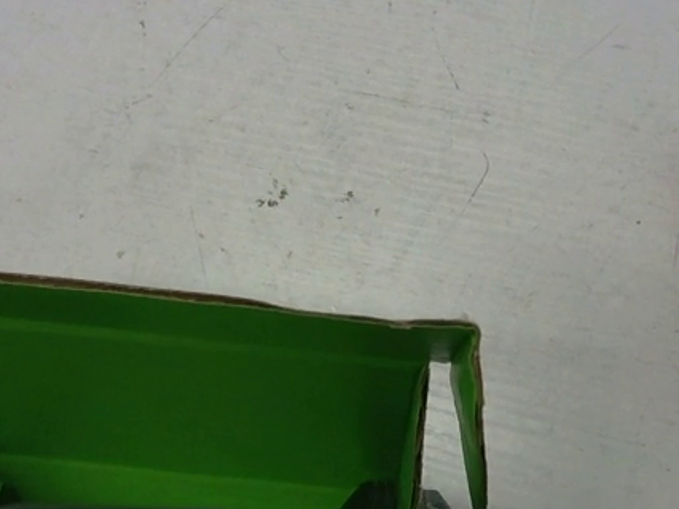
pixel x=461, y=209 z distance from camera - 20.7 centimeters
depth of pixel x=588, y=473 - 16.8 centimeters
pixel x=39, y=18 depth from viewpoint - 27.4 centimeters
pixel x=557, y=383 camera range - 17.9 centimeters
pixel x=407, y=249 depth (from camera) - 20.4 centimeters
